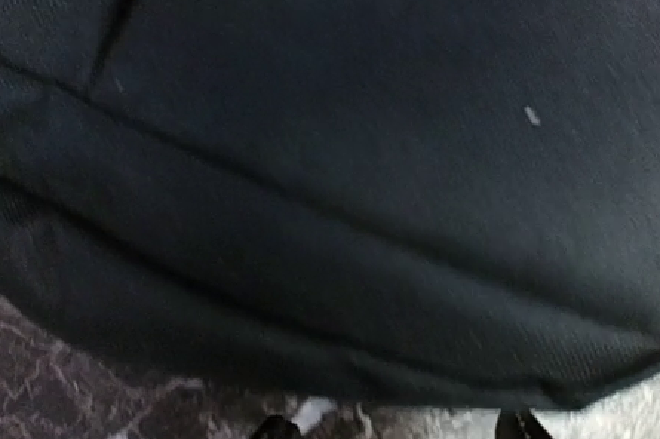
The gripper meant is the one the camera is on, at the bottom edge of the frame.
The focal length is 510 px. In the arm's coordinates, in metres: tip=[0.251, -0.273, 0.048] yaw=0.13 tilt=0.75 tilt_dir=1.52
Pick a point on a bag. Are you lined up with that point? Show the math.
Bag: pixel (421, 123)
Spot straight below the gripper: (376, 408)
Gap right in the image ≈ -0.003 m
Gap up in the image ≈ 0.050 m
Image right, in the arm's axes = (cos(yaw), sin(yaw)) = (cos(0.13), sin(0.13)) = (0.992, 0.130)
Image up, in the arm's axes = (-sin(yaw), cos(yaw)) = (-0.130, 0.992)
Move = gap right · image right + gap up · image up = -0.003 · (0.992, 0.130) + 0.050 · (-0.130, 0.992) = (-0.009, 0.049) m
Goal = tip + move = (0.251, -0.273) + (-0.009, 0.049) = (0.242, -0.224) m
Length of the move = √((-0.009)² + 0.049²) = 0.050 m
Lined up (within 0.02 m)? 0.050 ≥ 0.02, so no
